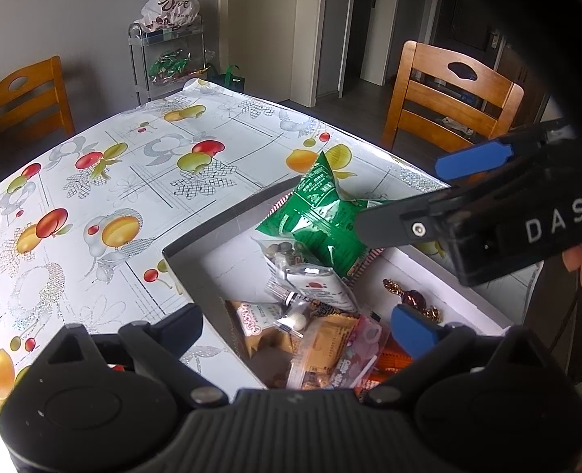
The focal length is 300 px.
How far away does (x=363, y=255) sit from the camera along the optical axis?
0.267 m

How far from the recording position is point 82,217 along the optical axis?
1.158 ft

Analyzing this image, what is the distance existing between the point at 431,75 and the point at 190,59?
1121mm

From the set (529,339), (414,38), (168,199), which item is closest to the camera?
(529,339)

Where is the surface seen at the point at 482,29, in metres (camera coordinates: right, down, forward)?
(2.405, -2.594, 2.512)

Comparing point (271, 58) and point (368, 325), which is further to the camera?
point (271, 58)

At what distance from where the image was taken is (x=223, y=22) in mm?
1392

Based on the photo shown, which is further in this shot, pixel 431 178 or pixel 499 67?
pixel 499 67

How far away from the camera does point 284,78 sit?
7.538ft

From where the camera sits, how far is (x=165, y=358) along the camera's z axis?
2.83 inches

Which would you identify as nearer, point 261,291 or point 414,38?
point 261,291

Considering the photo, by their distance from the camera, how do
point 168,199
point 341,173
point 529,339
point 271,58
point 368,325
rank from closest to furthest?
point 529,339 → point 368,325 → point 168,199 → point 341,173 → point 271,58

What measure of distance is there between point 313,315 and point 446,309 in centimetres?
14.6

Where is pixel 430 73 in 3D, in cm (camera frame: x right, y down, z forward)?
(46.6, -54.3, 81.7)

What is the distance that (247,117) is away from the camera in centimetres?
53.8

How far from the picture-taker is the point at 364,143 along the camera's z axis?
0.434 m

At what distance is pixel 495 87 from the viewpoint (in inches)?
26.70

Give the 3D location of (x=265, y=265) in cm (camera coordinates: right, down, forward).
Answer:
(-2.7, 3.1, 31.3)

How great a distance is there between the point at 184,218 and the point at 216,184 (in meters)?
0.075

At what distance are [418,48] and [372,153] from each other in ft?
2.264

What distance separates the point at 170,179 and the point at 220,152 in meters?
0.097

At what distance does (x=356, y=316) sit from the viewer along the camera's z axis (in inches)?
9.62

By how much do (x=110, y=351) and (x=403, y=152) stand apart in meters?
2.180
